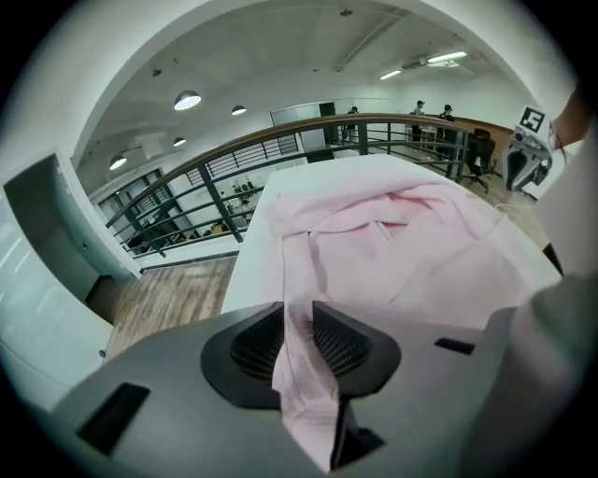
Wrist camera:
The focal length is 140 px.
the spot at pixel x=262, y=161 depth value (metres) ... 6.26
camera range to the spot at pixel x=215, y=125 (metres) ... 4.55
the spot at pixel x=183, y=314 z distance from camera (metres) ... 0.98
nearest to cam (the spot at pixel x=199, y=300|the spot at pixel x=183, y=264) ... spot at pixel x=199, y=300
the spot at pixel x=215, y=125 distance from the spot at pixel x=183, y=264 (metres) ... 6.35
